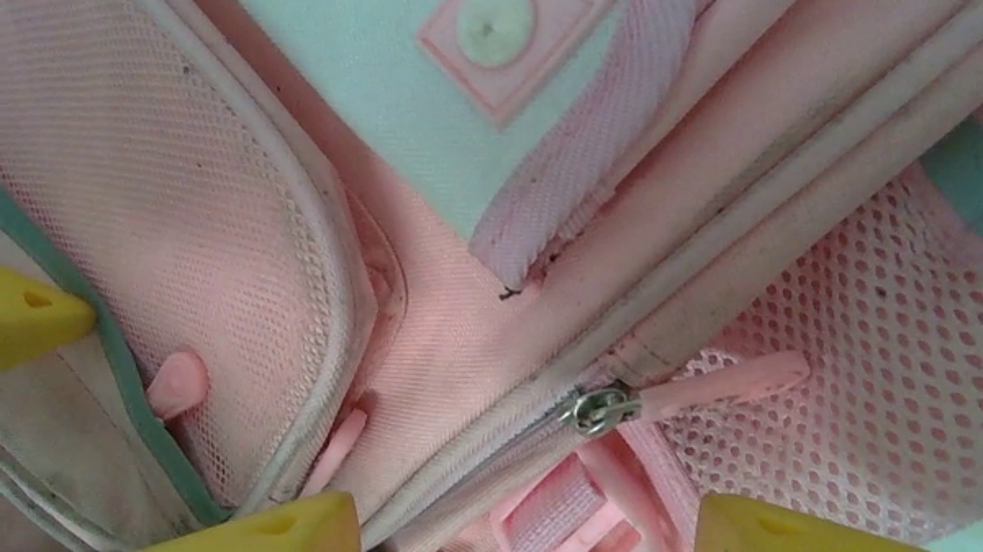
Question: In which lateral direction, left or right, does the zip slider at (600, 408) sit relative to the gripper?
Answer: right

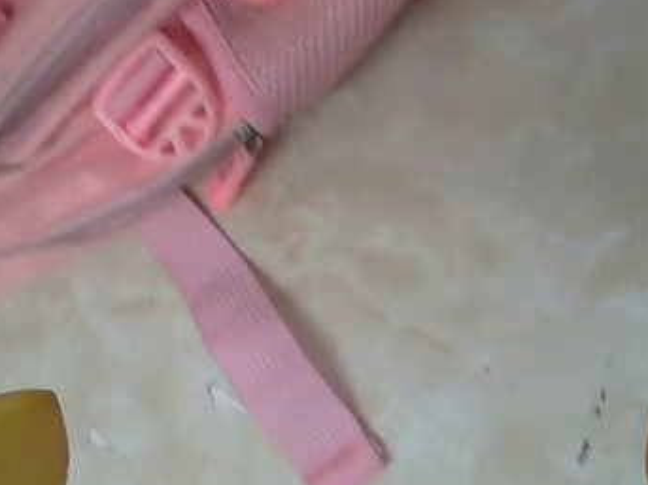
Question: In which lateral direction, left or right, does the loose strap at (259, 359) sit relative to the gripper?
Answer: left

